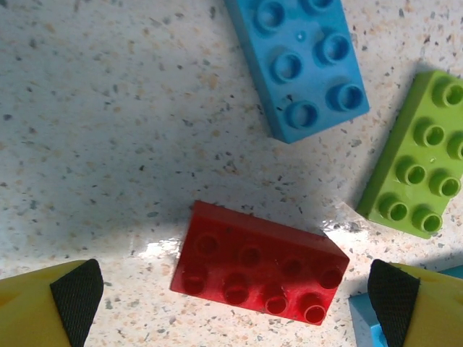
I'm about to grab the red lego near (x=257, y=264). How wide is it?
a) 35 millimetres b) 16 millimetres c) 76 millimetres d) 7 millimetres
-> a) 35 millimetres
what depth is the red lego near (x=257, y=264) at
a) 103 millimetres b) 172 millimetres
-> a) 103 millimetres
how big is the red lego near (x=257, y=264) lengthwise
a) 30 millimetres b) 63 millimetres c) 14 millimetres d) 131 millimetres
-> b) 63 millimetres
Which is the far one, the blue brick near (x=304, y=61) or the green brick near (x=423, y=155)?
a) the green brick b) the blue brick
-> a) the green brick
